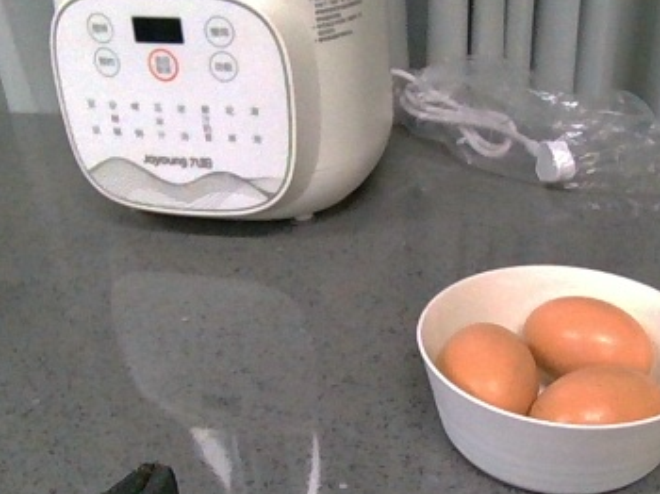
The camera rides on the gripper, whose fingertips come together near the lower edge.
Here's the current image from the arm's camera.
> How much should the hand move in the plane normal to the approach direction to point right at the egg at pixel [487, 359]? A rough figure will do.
Right: 23 mm / down: 95 mm.
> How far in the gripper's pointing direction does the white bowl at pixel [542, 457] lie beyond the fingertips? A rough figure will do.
About 133 mm.
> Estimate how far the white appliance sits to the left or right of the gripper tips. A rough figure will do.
Left: 113 mm.
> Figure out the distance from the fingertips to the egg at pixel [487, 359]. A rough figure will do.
About 201 mm.
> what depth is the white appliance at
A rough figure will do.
About 415 mm.
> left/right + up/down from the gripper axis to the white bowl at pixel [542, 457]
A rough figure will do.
Right: 40 mm / down: 109 mm.
